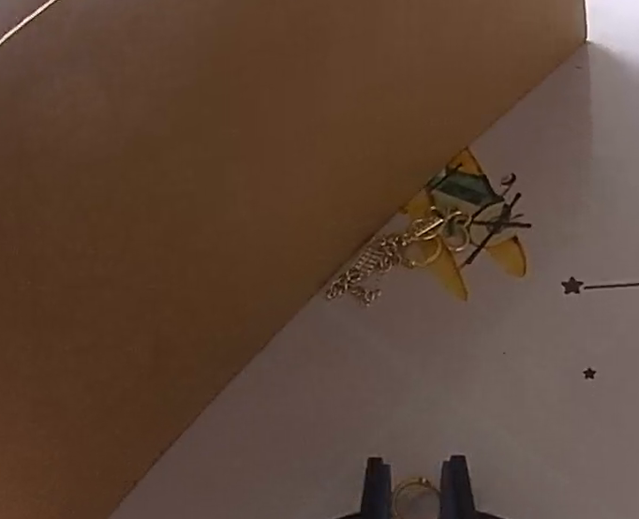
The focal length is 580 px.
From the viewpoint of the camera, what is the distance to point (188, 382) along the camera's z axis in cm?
15.0

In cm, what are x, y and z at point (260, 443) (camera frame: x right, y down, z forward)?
(-1.6, 4.7, 14.5)

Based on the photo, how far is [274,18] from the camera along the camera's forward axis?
117 millimetres

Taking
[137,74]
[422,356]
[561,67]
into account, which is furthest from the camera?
[561,67]

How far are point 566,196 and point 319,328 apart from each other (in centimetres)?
8.3

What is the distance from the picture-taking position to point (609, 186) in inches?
6.20

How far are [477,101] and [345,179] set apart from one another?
60 mm

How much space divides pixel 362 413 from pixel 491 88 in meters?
0.116

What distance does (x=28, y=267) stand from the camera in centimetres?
10.5

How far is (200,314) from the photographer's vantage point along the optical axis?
143 millimetres

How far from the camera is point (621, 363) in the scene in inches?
4.78

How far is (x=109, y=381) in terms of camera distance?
0.430 feet

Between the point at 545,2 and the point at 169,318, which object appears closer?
the point at 169,318

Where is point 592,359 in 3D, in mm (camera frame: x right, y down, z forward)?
(65, 23, 125)

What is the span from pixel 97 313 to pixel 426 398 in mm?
80

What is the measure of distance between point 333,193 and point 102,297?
0.068 meters

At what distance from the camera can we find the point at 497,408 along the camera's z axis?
126mm

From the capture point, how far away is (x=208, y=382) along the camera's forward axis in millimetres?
155

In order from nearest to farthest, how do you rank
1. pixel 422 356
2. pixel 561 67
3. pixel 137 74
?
pixel 137 74, pixel 422 356, pixel 561 67

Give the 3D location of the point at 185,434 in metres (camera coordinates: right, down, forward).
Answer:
(-0.039, 0.048, 0.156)

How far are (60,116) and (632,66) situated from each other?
19.8 cm

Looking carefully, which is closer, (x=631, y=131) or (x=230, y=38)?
(x=230, y=38)
